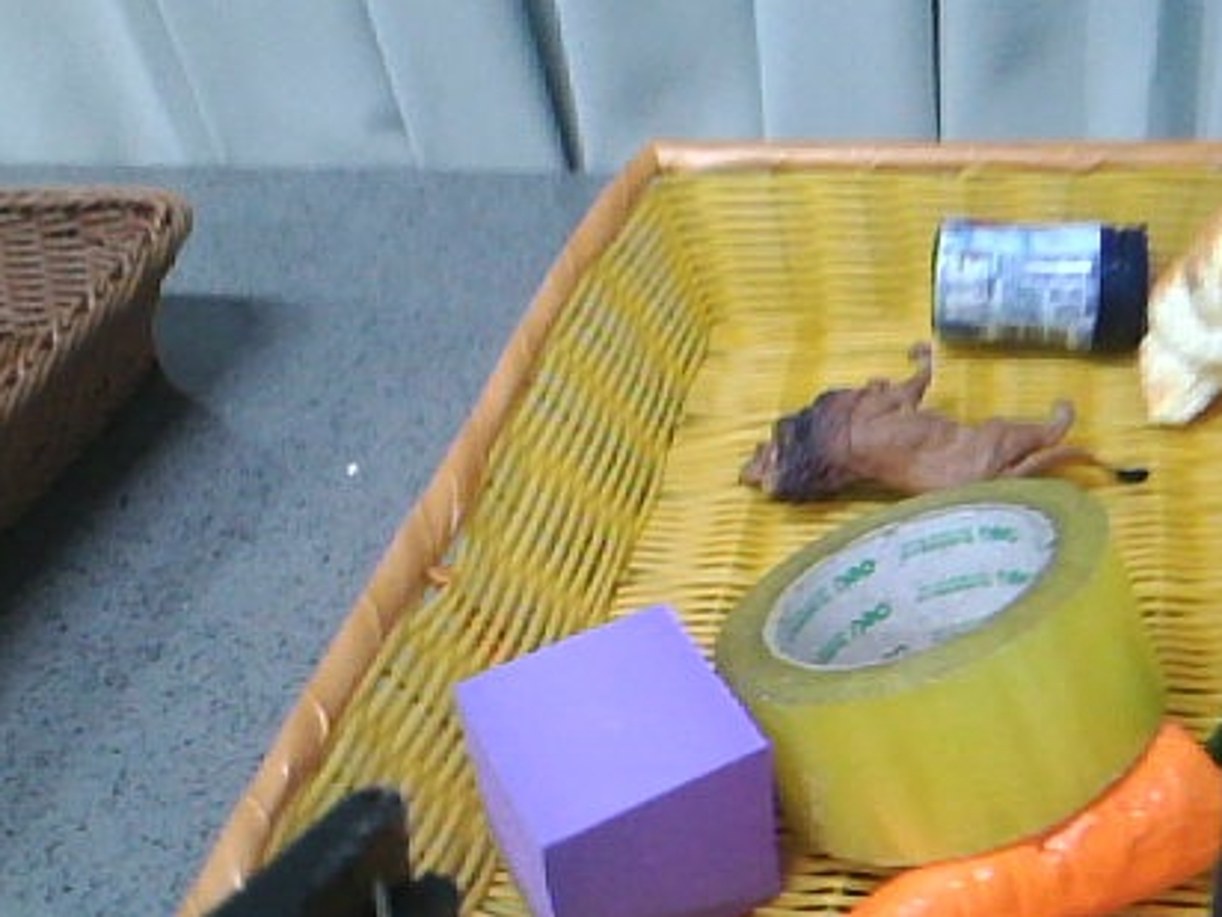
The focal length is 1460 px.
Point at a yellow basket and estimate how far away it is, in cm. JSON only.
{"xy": [597, 313], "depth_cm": 52.8}
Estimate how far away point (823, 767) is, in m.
0.344
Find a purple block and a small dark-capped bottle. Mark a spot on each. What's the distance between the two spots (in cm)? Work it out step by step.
Purple block: pixel (621, 793), depth ~ 32.2 cm
Small dark-capped bottle: pixel (1033, 289), depth ~ 55.5 cm
Gap across the image ~ 19.2 cm
Depth gap = 55.5 - 32.2 = 23.3 cm
Distance = sqrt(gap across the image**2 + depth gap**2) = sqrt(19.2**2 + 23.3**2) = 30.2 cm
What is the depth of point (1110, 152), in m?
0.584
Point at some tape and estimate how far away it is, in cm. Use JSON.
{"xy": [944, 666], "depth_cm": 33.5}
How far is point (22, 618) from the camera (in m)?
0.509
